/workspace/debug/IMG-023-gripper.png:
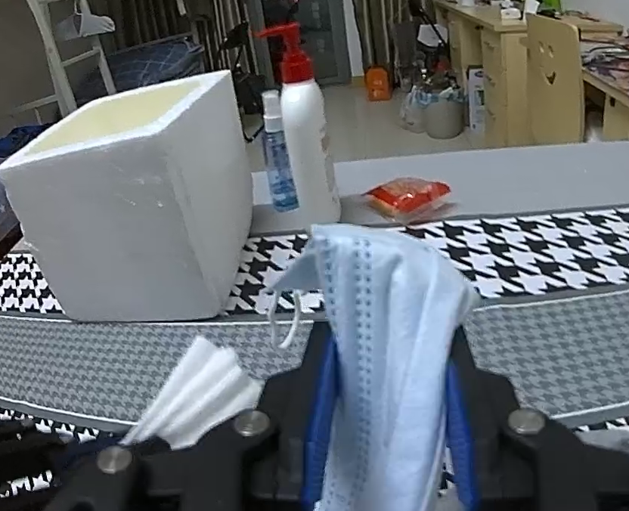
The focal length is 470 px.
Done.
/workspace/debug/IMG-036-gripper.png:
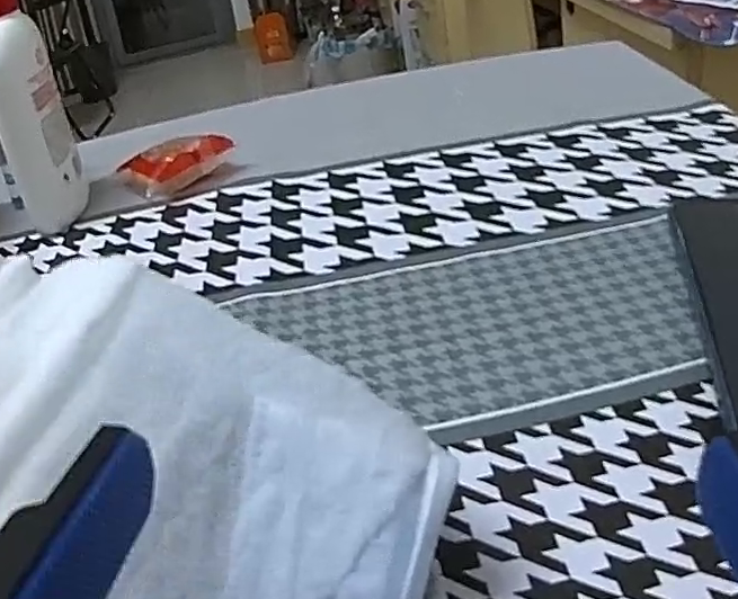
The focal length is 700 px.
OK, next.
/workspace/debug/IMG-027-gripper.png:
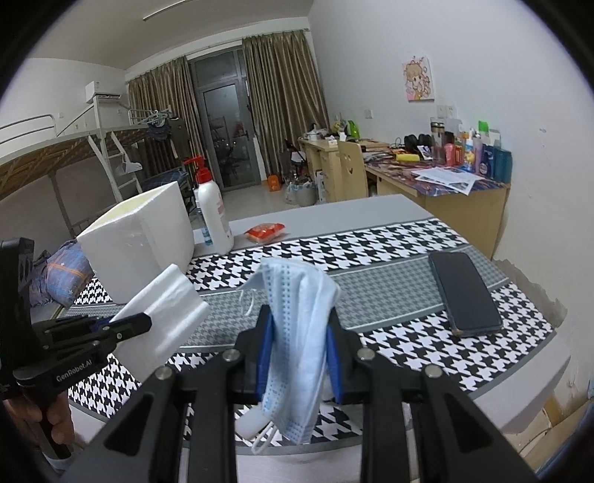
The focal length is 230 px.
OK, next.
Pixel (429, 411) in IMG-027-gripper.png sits 4.9 centimetres from the camera.
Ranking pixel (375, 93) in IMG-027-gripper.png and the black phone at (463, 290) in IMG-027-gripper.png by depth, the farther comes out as pixel (375, 93) in IMG-027-gripper.png.
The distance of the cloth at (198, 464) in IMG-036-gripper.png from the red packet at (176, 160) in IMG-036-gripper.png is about 31.4 centimetres.
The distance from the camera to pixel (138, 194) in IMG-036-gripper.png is 45.8 centimetres.
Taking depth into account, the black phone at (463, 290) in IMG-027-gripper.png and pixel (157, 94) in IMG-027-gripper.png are 453.1 centimetres apart.
